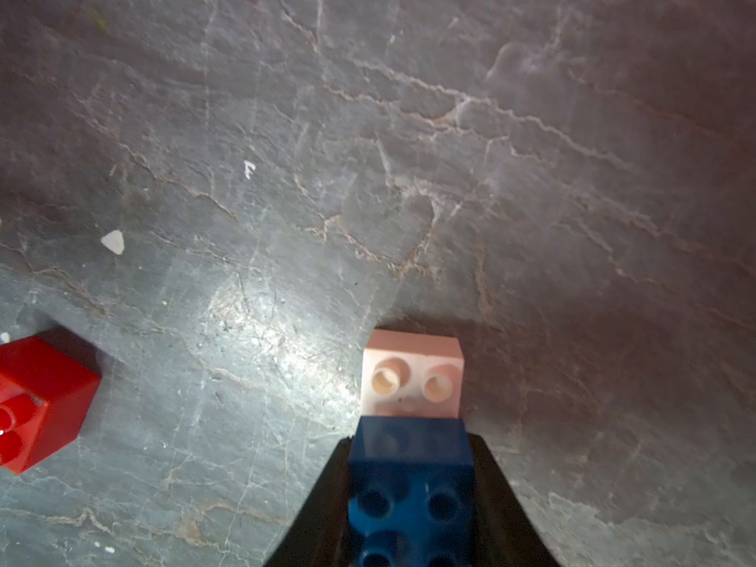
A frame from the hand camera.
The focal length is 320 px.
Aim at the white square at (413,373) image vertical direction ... up
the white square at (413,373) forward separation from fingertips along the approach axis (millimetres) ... 13
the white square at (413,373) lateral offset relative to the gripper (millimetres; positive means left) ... -3
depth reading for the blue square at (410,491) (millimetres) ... 80
